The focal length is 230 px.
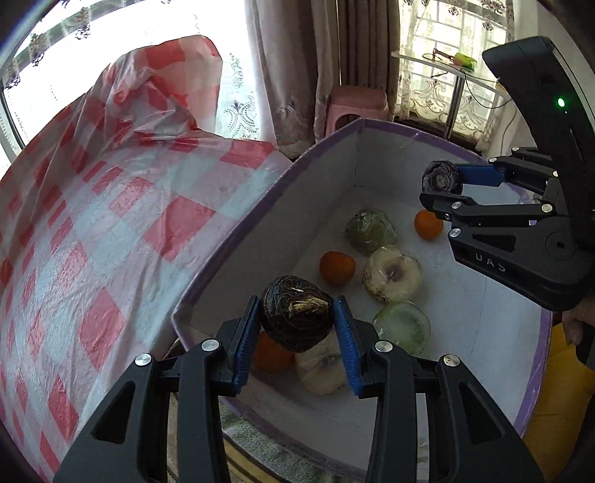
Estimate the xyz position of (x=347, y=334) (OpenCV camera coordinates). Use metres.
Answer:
(0.020, 0.036, 0.088)

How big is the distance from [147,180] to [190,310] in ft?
0.608

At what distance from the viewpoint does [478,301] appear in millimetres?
215

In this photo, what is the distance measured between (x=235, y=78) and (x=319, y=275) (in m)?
0.965

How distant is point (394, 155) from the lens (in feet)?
0.886

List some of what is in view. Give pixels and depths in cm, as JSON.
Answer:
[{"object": "white box", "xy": [260, 238], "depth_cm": 18.6}, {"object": "dark wrinkled fruit", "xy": [296, 314], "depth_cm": 10.5}]

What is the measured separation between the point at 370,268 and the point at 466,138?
1741 millimetres

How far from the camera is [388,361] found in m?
0.066

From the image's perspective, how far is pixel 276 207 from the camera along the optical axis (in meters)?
0.190

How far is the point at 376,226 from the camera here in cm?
25.1

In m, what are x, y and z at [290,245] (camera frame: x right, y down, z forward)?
(-0.009, -0.001, 0.241)

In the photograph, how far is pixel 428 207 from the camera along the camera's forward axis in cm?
15.7

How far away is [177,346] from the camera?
0.133 metres

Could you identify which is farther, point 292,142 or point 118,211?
point 292,142

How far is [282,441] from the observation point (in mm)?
81

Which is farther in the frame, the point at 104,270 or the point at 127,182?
the point at 127,182

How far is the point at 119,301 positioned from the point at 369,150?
12.83 inches

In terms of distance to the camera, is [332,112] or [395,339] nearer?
[395,339]
